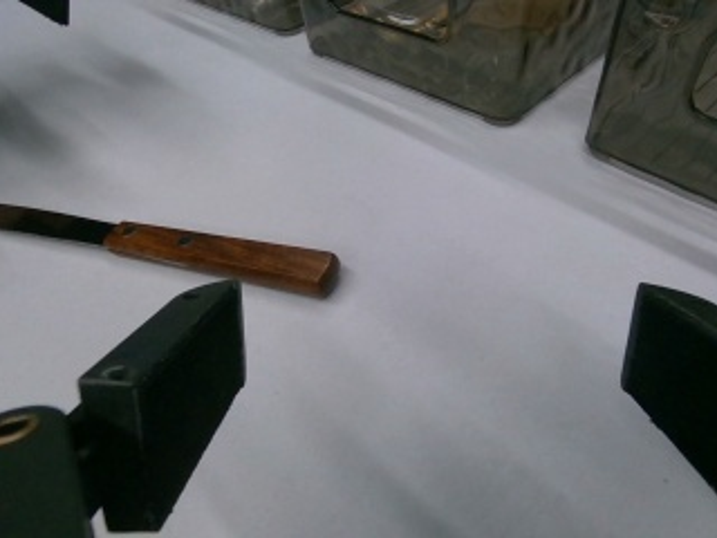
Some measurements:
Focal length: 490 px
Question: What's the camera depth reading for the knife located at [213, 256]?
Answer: roughly 182 mm

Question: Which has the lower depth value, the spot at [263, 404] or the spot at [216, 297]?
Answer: the spot at [216, 297]

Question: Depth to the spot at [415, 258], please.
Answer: roughly 177 mm

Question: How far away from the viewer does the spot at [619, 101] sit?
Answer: roughly 177 mm

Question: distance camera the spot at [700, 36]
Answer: roughly 145 mm

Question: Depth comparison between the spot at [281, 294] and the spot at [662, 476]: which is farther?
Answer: the spot at [281, 294]

